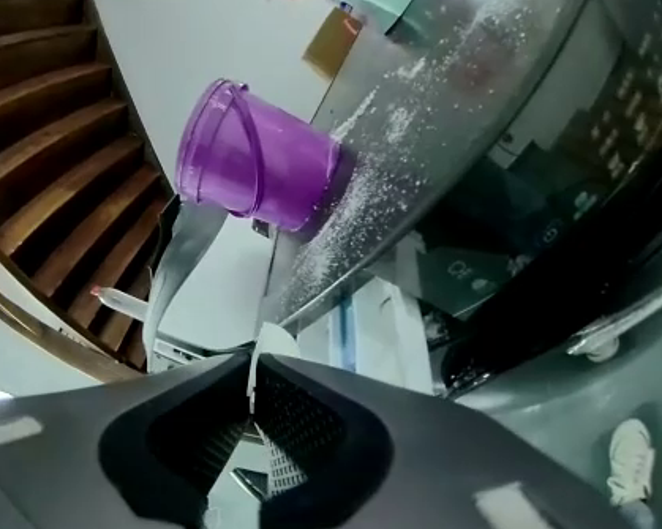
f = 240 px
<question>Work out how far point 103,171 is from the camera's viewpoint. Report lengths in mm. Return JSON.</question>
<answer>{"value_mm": 865}</answer>
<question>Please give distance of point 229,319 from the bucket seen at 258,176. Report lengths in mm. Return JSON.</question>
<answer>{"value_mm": 394}</answer>
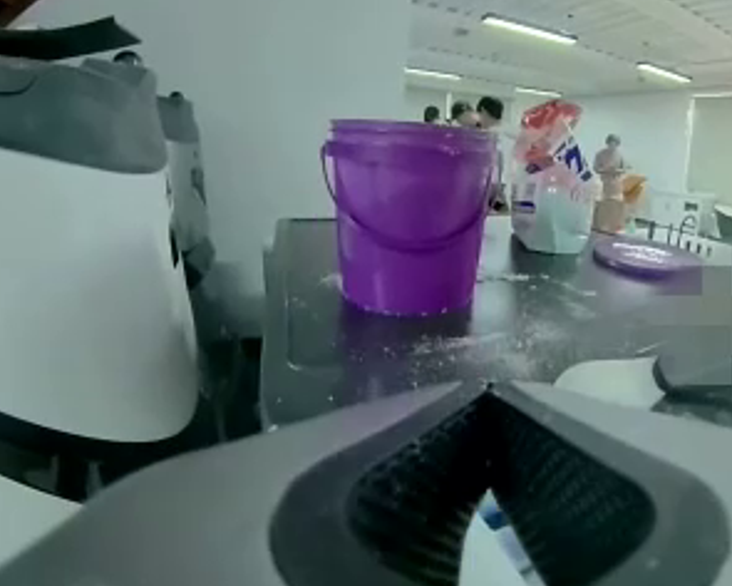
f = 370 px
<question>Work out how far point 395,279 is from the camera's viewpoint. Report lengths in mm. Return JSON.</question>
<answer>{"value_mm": 320}</answer>
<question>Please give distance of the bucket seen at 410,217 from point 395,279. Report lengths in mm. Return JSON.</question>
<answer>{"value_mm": 56}</answer>
